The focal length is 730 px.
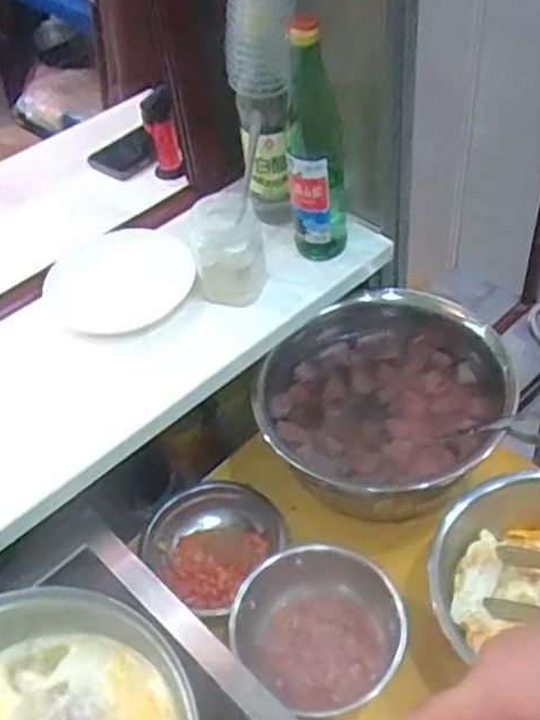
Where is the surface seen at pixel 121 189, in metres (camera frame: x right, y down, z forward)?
(-0.209, -0.240, 1.040)

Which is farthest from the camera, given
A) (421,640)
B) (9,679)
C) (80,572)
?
(421,640)

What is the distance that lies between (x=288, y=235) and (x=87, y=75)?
5.696ft

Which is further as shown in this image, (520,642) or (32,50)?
(32,50)

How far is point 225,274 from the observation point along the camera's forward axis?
77.5cm

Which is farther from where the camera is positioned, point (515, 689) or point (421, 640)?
point (421, 640)

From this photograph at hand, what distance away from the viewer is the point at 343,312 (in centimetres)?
88.4

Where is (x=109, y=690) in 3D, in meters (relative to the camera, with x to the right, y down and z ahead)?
(-0.127, 0.262, 0.572)

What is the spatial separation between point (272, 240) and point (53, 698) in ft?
1.75

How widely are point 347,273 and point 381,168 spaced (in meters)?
0.13

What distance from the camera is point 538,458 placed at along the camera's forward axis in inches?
35.54

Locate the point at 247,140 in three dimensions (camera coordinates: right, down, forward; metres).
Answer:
(-0.025, -0.244, 0.816)

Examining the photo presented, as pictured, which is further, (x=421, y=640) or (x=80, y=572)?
(x=421, y=640)

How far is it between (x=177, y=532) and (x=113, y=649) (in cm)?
25.1

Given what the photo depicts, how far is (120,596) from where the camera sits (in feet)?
2.19

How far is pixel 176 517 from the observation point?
832 millimetres

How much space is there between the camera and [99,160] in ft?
3.35

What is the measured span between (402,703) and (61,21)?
7.104ft

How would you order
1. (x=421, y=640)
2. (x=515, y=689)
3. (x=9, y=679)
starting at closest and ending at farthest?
(x=515, y=689) < (x=9, y=679) < (x=421, y=640)

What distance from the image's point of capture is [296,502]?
2.864 ft

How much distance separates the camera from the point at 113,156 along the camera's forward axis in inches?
39.88

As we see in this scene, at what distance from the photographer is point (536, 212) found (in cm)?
185.6

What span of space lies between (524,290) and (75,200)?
1.42m
